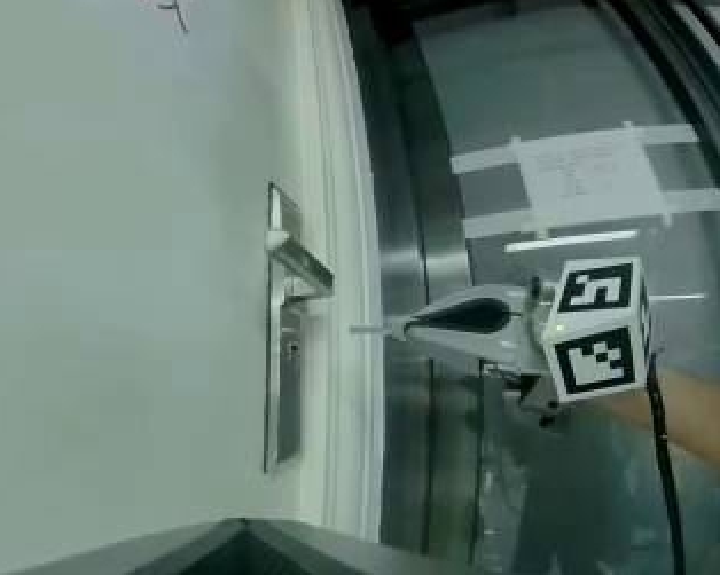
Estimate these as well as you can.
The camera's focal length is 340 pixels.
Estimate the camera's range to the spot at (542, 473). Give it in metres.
The spot at (542, 473) sits about 0.679 metres away.
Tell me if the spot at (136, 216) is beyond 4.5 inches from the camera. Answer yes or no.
yes
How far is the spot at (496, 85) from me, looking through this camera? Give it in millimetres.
Approximately 990 millimetres.
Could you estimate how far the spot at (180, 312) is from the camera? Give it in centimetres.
About 24.1 centimetres.
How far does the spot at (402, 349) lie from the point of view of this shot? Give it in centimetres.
Roughly 71.1 centimetres.
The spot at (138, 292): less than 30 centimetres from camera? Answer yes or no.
yes
